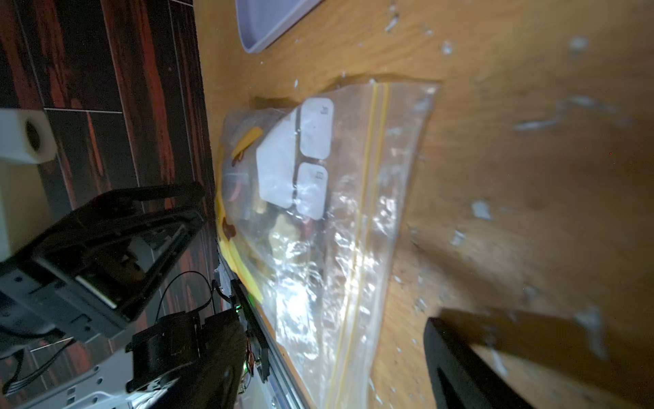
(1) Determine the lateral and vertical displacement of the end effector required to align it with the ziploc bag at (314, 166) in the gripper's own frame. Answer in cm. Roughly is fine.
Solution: 1 to the left; 5 up
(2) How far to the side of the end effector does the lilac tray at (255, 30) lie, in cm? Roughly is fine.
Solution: 7 to the left
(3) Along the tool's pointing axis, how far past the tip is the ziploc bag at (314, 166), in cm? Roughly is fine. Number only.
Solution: 5
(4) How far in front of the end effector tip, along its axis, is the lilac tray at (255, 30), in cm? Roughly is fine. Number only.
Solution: 18
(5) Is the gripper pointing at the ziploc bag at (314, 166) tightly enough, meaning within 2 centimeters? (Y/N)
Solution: N
